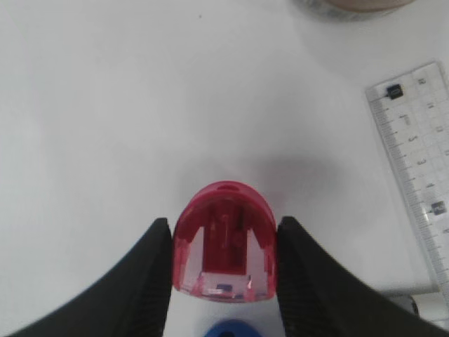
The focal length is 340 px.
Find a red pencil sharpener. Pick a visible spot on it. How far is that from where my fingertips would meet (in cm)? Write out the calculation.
Where the fingertips would meet: at (222, 227), depth ≈ 12.1 cm
Red pencil sharpener: at (225, 232), depth ≈ 11.7 cm
Ahead = object depth - fingertip depth = 11.7 - 12.1 = -0.4 cm
Right of the fingertips ≈ 0.1 cm
Down from the fingertips ≈ 0.1 cm
Straight-line distance = √(ahead² + right² + down²) = √((-0.4)² + 0.1² + 0.1²) = 0.4 cm
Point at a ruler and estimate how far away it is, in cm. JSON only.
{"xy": [409, 104], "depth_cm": 13.8}
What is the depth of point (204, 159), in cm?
15.2
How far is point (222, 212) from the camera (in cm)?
11.7
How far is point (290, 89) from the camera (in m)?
0.142
